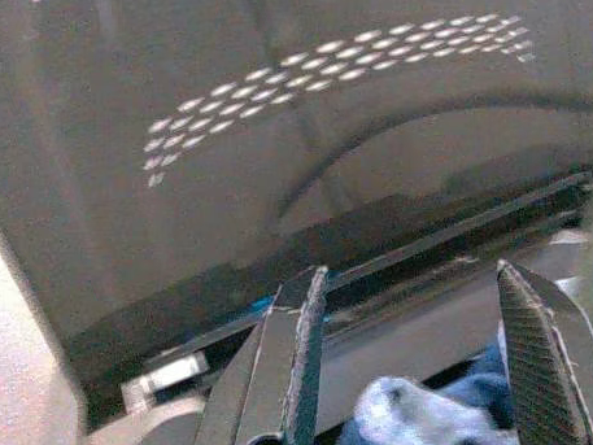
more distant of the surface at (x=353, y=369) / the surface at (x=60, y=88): the surface at (x=353, y=369)
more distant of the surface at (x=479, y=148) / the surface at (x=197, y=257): the surface at (x=479, y=148)
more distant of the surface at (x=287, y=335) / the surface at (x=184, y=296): the surface at (x=184, y=296)
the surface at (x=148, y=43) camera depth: 28cm
